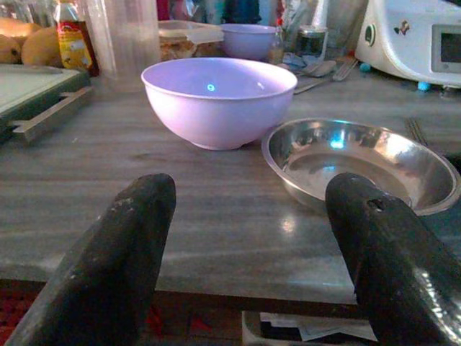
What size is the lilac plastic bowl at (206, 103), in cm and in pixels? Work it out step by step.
Real span ~ 11.6 cm
Opposite edges: (150, 103), (289, 103)
Apparent span = 289 - 150 = 139 px
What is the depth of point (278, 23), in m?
0.615
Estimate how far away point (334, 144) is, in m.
0.262
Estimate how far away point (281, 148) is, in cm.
24.3
